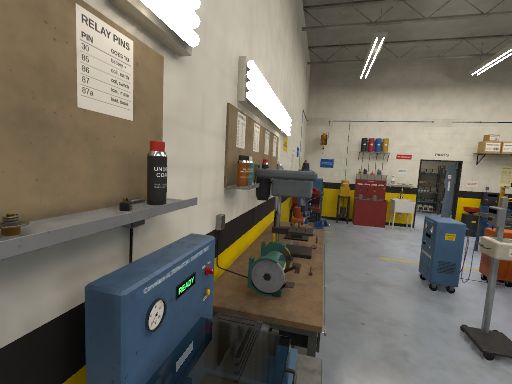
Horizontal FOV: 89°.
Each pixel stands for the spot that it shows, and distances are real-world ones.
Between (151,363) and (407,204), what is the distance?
26.984 feet

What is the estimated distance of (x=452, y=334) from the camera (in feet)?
9.069

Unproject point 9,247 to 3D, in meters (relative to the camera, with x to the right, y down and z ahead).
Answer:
(-0.400, 0.090, 0.425)

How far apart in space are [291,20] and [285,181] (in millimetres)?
3179

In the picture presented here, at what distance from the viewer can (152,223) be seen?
1080mm

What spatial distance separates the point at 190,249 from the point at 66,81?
1.992 feet

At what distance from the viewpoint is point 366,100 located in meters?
8.098

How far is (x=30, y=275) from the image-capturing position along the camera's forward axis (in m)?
0.633

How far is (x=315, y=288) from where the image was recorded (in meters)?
1.732

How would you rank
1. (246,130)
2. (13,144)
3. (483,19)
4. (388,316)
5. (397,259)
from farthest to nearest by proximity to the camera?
(483,19), (397,259), (388,316), (246,130), (13,144)

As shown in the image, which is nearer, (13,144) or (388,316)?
(13,144)

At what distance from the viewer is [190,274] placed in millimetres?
923

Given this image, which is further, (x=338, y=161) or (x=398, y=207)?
(x=338, y=161)

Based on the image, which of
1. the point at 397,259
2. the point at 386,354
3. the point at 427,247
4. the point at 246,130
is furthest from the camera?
the point at 397,259

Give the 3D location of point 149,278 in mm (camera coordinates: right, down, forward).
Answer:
(-285, 232, 701)

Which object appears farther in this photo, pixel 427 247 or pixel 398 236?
pixel 398 236

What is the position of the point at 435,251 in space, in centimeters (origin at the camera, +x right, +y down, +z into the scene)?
(252.9, 83.8, 368.8)

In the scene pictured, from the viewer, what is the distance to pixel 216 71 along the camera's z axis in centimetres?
157.2

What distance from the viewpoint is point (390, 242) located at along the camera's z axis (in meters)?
6.256

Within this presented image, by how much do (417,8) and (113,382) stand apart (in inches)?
285.47

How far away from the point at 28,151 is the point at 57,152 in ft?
0.219

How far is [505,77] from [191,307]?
10082 millimetres

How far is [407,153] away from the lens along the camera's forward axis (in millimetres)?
7940
